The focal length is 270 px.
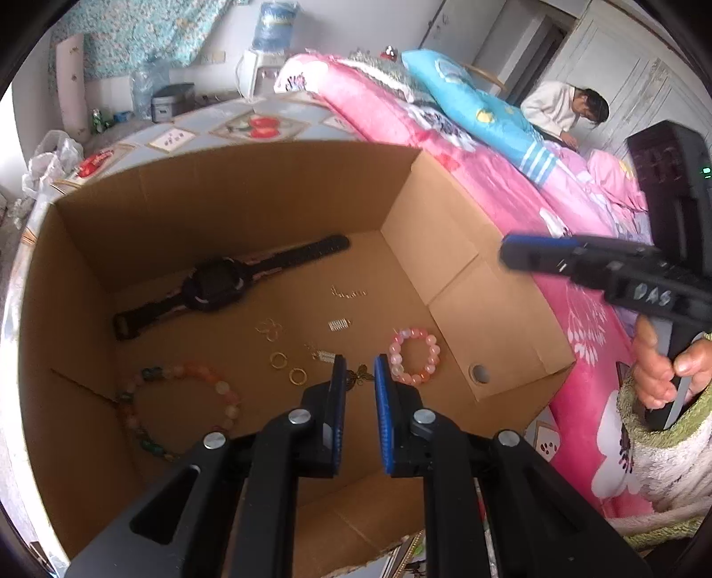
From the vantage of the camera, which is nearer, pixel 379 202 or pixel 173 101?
pixel 379 202

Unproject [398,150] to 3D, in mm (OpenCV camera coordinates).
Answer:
(34, -125, 204)

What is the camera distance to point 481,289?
205 millimetres

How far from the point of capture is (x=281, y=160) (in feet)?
0.554

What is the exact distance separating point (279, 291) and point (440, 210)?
154 millimetres

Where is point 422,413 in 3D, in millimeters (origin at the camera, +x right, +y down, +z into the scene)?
(20, 36, 79)

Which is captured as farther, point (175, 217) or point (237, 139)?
point (237, 139)

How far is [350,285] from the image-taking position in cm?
25.0

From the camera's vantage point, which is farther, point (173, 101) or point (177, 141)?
point (173, 101)

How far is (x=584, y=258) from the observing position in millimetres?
100

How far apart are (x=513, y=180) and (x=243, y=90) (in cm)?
185.3

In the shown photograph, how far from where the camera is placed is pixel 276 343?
0.660 feet

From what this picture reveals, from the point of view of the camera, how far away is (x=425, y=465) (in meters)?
0.064

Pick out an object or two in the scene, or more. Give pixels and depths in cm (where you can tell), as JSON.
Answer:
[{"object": "black watch", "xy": [213, 279], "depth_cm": 19.7}, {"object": "multicolour bead bracelet", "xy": [177, 400]}, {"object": "butterfly charm", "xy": [360, 376], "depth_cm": 20.8}, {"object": "person", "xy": [565, 111]}, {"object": "water bottle", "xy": [271, 26]}, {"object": "blue pillow", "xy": [481, 106], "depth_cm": 51.1}]

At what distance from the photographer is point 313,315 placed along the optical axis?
0.223m

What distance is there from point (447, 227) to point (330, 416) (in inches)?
7.44

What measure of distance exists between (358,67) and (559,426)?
89.3cm

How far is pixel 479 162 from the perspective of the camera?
45.6 cm
